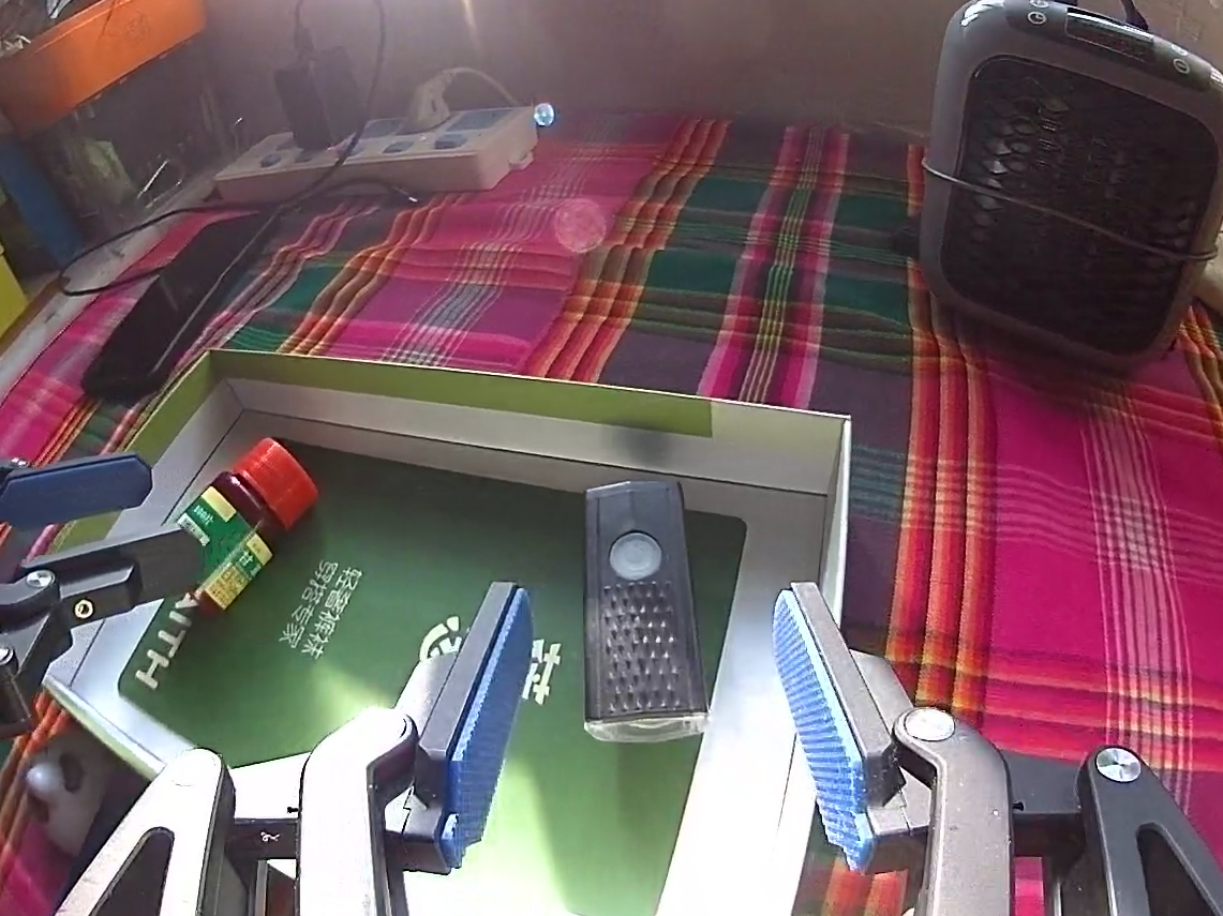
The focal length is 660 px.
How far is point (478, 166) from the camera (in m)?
0.344
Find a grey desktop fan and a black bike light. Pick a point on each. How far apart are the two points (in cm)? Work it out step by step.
Grey desktop fan: pixel (1082, 177), depth ≈ 17.4 cm
Black bike light: pixel (641, 611), depth ≈ 14.9 cm
Difference in the image plane ≈ 19.4 cm
Depth difference = 17.4 - 14.9 = 2.5 cm
Distance = √(difference in the image plane² + depth difference²) = √(19.4² + 2.5²) = 19.6 cm
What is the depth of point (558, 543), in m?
0.188
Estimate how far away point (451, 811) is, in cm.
7.1
